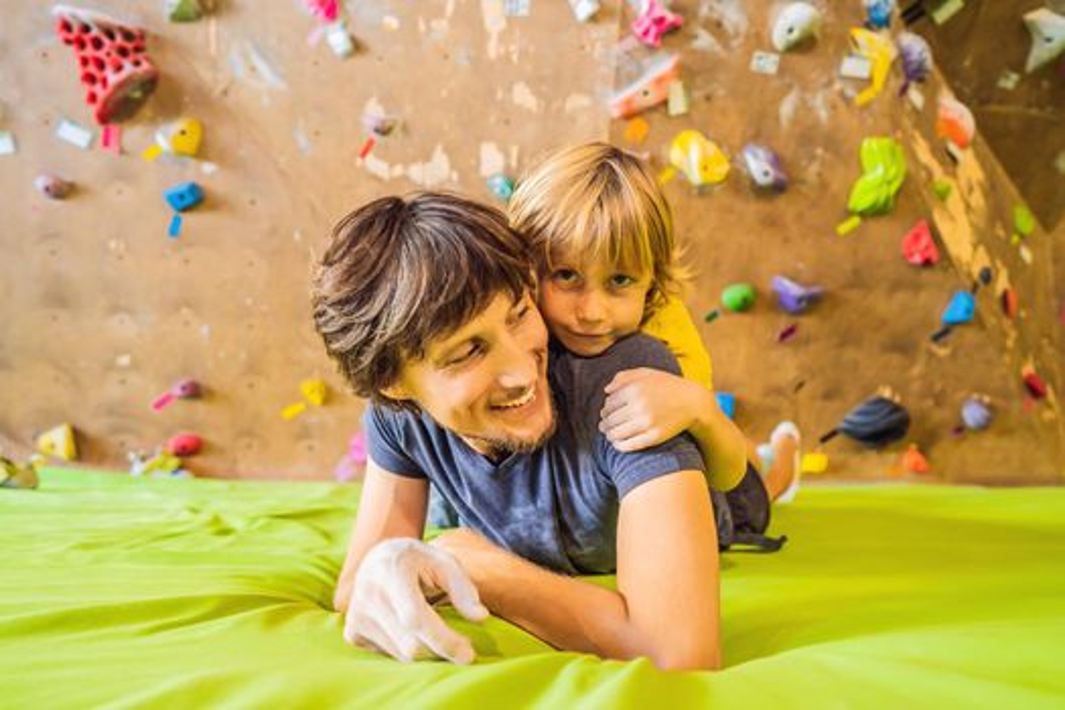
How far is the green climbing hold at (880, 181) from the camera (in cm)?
245.1
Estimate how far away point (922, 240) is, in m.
2.50
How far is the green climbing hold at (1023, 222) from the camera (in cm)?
271.5
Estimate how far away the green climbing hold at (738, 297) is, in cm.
249.8
